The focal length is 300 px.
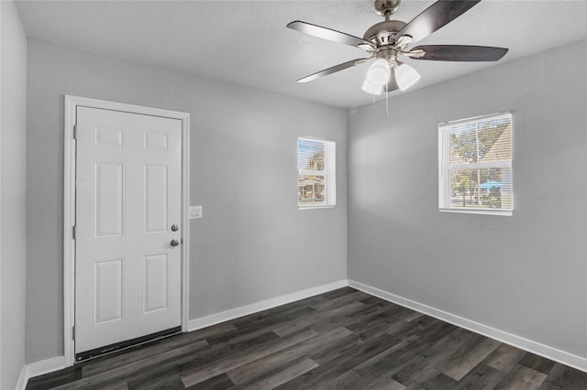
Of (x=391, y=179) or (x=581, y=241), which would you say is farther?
(x=391, y=179)

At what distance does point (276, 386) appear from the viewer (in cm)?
219

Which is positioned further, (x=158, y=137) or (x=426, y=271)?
(x=426, y=271)

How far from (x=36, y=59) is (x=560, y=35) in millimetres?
4022

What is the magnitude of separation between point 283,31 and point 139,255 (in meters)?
2.29

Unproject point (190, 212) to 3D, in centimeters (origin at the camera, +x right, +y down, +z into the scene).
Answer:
(-104, 18, 304)

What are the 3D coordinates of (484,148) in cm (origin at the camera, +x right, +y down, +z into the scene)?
(191, -46, 300)

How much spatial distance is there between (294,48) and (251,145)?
1.26 metres

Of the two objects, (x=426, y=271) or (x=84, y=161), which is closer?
(x=84, y=161)

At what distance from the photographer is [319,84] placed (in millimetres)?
3373

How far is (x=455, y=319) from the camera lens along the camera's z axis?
3174mm

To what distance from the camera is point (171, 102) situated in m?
2.93

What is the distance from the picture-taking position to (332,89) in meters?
3.52

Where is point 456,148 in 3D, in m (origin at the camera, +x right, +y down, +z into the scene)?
(1.76, -0.50, 3.25)

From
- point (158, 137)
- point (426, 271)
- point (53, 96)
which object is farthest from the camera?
point (426, 271)

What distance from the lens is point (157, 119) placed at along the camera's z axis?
2844 mm

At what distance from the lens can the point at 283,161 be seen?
12.3 feet

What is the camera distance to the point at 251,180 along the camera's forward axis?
347cm

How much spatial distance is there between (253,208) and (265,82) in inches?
55.5

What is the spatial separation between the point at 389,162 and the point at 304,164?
109 cm

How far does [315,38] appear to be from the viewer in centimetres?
235

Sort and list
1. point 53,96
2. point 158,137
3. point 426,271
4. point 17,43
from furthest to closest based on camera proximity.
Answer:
point 426,271 → point 158,137 → point 53,96 → point 17,43

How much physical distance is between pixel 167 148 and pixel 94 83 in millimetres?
768
